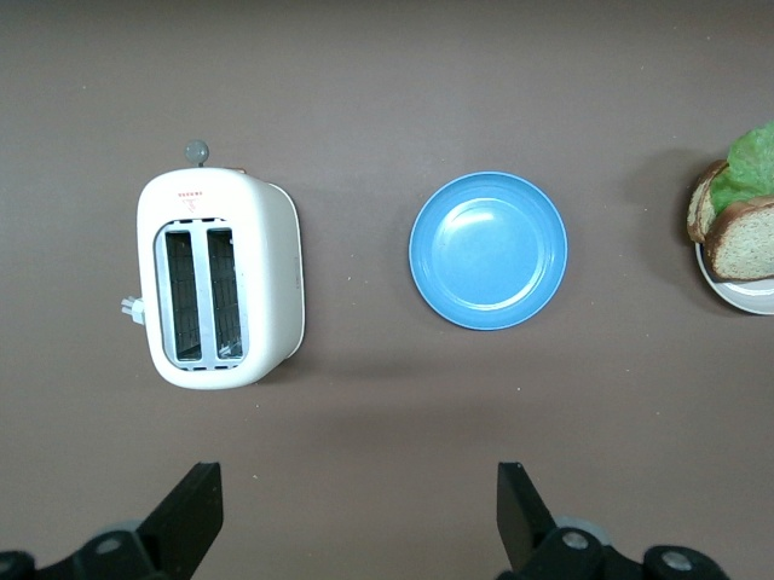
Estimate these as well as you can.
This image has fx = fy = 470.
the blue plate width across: 20 centimetres
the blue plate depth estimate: 60 centimetres
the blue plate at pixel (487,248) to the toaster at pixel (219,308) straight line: 33 centimetres
